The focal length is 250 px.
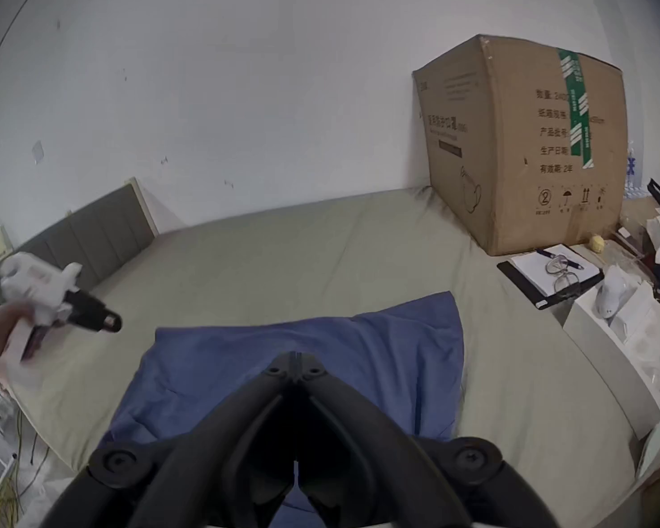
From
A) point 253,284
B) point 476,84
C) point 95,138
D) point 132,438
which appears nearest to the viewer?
point 132,438

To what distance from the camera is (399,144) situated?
1.00m

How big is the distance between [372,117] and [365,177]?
26.8 centimetres

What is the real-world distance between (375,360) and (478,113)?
1.827 feet

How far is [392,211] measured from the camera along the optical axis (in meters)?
0.87

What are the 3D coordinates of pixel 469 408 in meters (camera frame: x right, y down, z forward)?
(0.197, 0.197, 0.285)

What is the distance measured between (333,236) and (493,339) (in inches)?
21.28

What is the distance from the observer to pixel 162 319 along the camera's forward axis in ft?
1.82

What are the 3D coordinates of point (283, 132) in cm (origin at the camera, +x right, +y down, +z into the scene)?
(-19.0, -56.8, 99.6)

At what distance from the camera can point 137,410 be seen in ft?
1.02

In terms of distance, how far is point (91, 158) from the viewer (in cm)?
102.3

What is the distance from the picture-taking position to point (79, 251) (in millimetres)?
750

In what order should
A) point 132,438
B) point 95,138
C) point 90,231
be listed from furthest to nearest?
point 95,138 > point 90,231 > point 132,438

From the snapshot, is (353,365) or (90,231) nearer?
(353,365)

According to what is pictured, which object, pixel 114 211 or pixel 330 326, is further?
pixel 114 211

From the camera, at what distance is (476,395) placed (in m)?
0.30

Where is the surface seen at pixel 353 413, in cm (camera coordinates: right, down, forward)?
(0.8, 4.5, 6.9)

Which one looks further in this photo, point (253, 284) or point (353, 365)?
point (253, 284)

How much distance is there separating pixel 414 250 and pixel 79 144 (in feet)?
6.51

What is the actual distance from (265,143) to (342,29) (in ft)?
2.00

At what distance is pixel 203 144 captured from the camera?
1024 millimetres

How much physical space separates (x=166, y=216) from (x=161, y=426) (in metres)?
1.29

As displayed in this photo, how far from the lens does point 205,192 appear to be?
1.16m
